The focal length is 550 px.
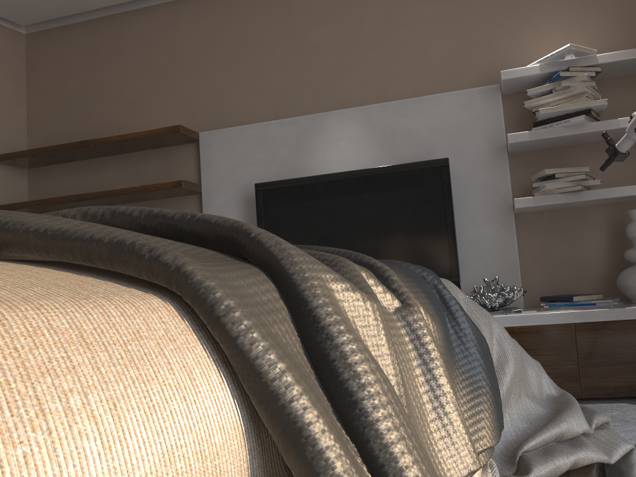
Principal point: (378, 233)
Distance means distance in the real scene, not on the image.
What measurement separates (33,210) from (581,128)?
3.30m

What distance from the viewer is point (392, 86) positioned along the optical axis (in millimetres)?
3121

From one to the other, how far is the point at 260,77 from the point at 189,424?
3263 millimetres

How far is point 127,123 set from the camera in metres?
3.53

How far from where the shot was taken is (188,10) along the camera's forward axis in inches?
137

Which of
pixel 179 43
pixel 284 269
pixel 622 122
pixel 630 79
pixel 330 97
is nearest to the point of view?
pixel 284 269

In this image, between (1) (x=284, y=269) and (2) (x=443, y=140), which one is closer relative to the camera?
(1) (x=284, y=269)

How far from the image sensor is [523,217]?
2.89m

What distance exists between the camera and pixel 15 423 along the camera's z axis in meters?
0.23

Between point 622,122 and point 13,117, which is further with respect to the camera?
point 13,117

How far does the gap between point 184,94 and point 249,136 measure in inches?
22.5

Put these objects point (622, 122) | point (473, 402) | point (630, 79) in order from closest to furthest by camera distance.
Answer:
point (473, 402) < point (622, 122) < point (630, 79)

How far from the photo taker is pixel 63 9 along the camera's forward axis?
11.6 ft

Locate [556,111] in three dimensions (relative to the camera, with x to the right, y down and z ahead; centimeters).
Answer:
(85, -58, 260)

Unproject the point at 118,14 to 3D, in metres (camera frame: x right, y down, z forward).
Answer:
(-1.71, -1.45, 3.62)

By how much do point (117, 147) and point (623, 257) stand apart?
9.78 ft

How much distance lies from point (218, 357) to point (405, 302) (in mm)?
279

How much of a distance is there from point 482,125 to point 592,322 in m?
1.18

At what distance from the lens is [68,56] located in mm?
3690

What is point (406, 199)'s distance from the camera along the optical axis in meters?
2.86

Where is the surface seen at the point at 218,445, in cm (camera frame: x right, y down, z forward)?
(-9, 12, 31)

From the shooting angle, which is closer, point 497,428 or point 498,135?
point 497,428

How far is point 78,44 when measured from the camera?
3.68 m
